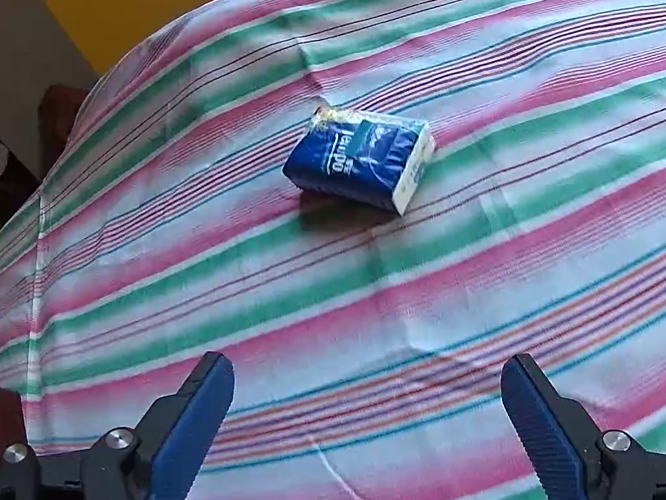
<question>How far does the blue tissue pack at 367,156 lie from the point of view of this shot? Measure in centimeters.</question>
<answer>About 21.2 cm.</answer>
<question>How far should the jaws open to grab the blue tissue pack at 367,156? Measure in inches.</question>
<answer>About 2.9 in.</answer>
